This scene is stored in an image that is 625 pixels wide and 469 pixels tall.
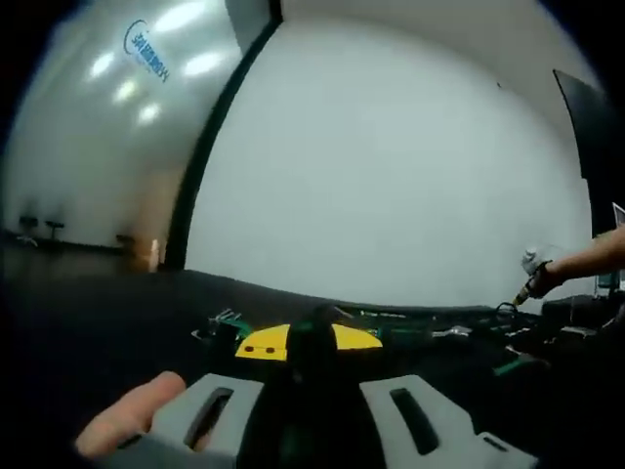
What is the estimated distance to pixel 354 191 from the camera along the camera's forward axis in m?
0.662

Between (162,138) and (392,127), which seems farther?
(392,127)

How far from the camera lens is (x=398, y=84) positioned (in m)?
0.720

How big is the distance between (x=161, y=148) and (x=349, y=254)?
2.230 feet

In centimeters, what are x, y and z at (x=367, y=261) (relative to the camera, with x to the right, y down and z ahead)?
(16.2, 8.5, 64.0)

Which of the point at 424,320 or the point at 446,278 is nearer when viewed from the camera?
the point at 424,320

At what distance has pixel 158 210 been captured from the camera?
51.2 centimetres

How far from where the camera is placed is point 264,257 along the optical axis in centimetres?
63.8

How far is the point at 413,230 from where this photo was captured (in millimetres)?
652

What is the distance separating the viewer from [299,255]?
2.099 feet

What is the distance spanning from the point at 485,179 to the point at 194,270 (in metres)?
1.252

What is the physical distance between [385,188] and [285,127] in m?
0.419

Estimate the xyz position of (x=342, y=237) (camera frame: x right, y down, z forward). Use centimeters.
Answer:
(8.1, 1.1, 64.7)

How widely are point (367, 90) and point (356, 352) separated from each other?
3.091 ft

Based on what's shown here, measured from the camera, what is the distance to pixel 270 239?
64.3 cm

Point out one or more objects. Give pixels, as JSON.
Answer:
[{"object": "black table", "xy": [117, 322]}]

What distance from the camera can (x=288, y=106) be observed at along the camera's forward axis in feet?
2.281

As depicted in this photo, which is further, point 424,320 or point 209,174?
point 209,174
